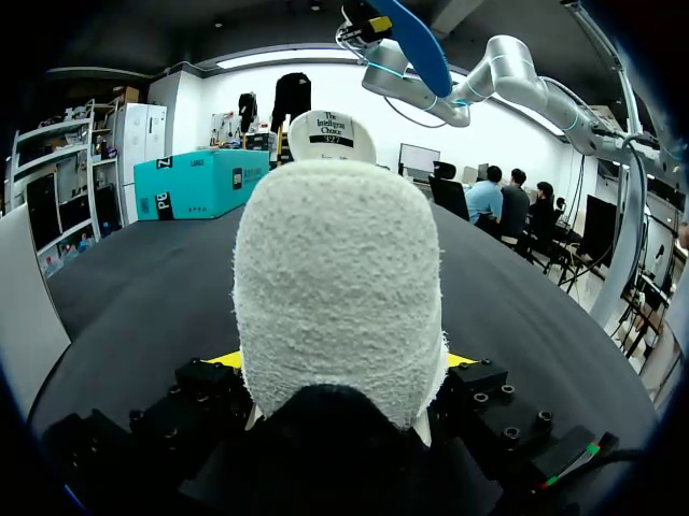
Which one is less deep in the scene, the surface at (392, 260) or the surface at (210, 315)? the surface at (392, 260)
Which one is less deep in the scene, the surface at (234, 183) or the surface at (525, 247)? the surface at (234, 183)
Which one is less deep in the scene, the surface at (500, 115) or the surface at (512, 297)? the surface at (512, 297)
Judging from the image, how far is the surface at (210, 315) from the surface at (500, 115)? 4437 millimetres
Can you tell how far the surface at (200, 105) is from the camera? 2523 millimetres
